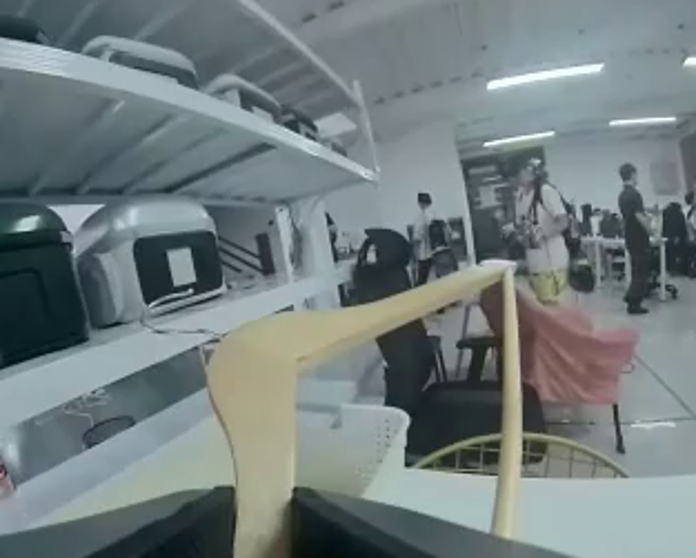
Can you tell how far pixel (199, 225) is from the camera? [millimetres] 711
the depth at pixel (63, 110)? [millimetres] 426
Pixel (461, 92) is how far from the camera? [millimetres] 4044
